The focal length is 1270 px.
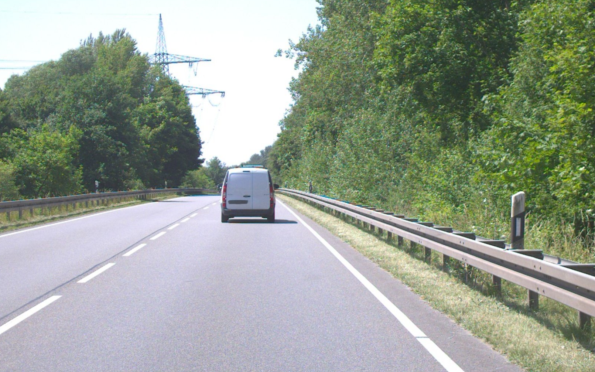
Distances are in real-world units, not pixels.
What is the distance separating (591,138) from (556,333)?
1334 centimetres

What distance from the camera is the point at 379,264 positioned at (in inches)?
834

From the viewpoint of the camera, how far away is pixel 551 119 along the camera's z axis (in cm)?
2819

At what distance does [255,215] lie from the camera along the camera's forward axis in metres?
40.2

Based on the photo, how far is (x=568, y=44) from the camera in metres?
24.3

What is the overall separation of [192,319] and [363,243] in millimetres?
14386

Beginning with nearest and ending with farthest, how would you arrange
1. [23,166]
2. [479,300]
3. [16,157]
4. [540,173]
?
1. [479,300]
2. [540,173]
3. [23,166]
4. [16,157]

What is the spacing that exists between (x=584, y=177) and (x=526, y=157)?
4.31m

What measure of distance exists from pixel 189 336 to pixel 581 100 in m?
14.1

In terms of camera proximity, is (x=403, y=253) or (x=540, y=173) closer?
(x=403, y=253)

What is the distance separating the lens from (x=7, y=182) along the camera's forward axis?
51.4 m

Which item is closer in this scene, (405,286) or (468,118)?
(405,286)

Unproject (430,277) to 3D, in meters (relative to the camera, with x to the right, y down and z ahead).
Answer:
(1.85, 1.27, 17.58)

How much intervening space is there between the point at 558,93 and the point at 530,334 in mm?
15973

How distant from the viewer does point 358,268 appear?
2047cm

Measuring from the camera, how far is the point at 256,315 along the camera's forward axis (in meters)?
13.7

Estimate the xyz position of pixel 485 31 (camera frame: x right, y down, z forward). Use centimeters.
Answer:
(568, -466, 3847)

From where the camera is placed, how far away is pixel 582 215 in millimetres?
23769

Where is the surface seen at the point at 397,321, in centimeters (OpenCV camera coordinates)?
(104, 139, 1310)

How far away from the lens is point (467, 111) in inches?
1653

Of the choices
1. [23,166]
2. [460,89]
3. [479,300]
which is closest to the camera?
[479,300]

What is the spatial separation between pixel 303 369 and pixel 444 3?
3028 cm

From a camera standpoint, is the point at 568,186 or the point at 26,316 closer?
the point at 26,316
